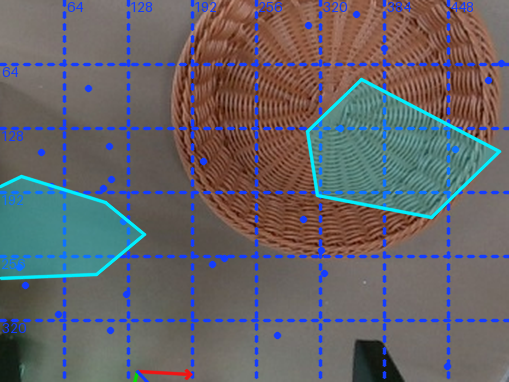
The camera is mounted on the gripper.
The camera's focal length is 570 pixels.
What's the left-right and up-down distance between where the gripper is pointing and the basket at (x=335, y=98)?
11.3cm right and 5.3cm up
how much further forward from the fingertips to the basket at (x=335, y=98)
40.1cm
